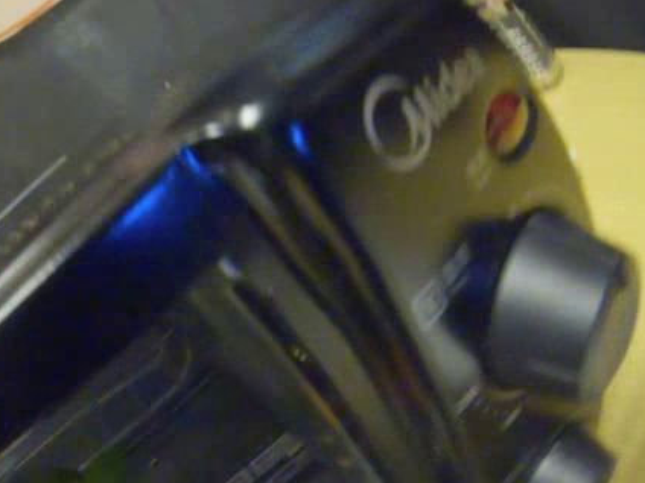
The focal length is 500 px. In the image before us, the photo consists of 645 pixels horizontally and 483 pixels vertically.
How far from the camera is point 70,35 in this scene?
44.9cm

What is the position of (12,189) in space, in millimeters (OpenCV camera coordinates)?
(-309, -75, 444)

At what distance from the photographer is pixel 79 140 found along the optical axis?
0.474 meters

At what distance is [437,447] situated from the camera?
3.96 inches

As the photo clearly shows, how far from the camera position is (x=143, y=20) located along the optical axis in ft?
1.604

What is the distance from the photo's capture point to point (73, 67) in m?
0.458

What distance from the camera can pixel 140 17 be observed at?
48.7cm

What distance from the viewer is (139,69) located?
0.494 m

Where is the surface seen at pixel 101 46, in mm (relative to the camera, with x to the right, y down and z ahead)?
(-205, -253, 469)

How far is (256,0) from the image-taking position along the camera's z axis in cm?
55.4

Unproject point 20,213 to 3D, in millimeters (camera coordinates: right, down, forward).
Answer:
(-307, -45, 453)

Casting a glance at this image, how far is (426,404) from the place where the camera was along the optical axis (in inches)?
3.64
